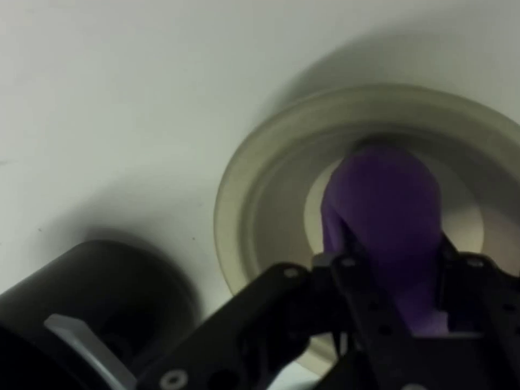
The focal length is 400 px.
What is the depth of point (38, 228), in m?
0.289
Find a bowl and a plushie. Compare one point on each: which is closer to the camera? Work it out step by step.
Bowl: at (233, 217), depth ≈ 18.1 cm
Plushie: at (385, 194), depth ≈ 14.7 cm
Compare the depths: 14.7 < 18.1
Closer: plushie
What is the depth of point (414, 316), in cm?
14.2
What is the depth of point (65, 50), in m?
0.212
